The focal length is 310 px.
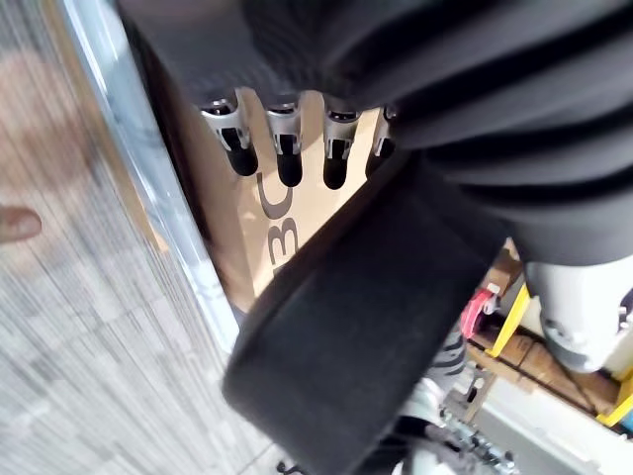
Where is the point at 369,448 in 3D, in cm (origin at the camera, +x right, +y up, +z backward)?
(1.0, -4.4, -7.0)

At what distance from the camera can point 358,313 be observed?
7.1cm

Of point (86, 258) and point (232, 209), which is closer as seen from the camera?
point (232, 209)

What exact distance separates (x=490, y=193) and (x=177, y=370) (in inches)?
44.61

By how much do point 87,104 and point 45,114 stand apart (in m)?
0.068

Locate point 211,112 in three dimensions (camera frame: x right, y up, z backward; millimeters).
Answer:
(-39, 49, -107)

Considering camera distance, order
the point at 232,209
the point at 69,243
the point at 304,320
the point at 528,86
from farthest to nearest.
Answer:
the point at 69,243 → the point at 232,209 → the point at 304,320 → the point at 528,86

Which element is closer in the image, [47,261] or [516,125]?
[516,125]

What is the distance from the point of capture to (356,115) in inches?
5.19

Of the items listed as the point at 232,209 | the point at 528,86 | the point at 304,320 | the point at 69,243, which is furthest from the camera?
the point at 69,243

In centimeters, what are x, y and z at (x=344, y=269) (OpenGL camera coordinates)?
(0.5, -0.3, -7.2)

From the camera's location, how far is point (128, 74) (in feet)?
0.669

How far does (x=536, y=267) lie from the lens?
97 mm

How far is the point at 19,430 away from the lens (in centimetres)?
74.0

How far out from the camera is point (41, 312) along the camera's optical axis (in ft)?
2.205

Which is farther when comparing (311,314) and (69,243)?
(69,243)

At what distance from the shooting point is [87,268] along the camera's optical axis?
0.701 m

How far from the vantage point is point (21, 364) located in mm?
686

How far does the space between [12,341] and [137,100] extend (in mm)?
753

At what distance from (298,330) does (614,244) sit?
7.9 centimetres

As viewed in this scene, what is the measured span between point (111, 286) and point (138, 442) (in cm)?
61.0

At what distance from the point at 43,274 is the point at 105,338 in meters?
0.234

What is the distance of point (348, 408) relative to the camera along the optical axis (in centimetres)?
7.1
